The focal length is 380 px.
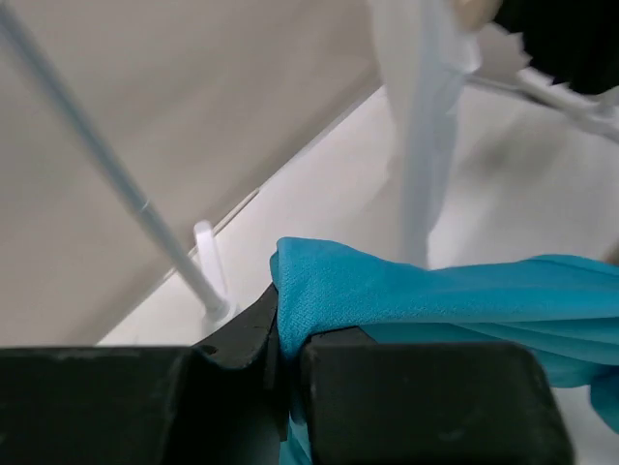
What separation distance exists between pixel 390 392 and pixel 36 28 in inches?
21.34

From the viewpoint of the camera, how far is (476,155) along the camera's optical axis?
683 millimetres

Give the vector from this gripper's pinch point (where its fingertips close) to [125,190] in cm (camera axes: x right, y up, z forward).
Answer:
(-17.0, 6.1, 20.4)

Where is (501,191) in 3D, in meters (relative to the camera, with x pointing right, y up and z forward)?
(0.314, 0.077, 0.623)

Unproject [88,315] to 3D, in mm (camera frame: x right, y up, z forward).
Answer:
(-356, -123, 596)

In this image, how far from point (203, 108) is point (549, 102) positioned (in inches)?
25.50

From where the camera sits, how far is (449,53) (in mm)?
296

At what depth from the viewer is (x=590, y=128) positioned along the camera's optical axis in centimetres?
65.9

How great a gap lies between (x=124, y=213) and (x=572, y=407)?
0.64 metres

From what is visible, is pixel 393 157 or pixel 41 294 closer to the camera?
pixel 41 294

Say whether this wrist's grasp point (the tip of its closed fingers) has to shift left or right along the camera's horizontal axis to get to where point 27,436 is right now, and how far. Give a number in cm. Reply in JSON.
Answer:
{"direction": "left", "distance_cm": 1.6}

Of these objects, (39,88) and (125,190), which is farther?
(125,190)

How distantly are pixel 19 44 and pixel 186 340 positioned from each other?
422 mm

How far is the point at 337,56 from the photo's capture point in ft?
2.56

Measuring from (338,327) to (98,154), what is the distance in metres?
0.31

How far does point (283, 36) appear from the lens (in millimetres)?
659

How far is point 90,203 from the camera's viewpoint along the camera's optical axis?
53.0cm

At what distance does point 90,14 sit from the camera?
17.26 inches

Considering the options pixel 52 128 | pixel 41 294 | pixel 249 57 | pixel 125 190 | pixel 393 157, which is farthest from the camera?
pixel 393 157

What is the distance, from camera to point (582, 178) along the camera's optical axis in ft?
2.00

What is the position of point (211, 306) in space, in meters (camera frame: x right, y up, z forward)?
(-0.143, -0.097, 0.534)

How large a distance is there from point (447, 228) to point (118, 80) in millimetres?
517

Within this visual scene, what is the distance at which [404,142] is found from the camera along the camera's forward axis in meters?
0.37

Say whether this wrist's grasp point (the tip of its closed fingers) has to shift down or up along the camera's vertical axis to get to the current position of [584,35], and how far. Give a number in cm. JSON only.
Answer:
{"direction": "up", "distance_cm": 21.5}

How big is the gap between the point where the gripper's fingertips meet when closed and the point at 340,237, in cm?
48.1

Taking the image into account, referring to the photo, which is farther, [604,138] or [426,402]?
[604,138]

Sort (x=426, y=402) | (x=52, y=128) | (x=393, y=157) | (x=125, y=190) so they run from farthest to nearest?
1. (x=393, y=157)
2. (x=52, y=128)
3. (x=125, y=190)
4. (x=426, y=402)
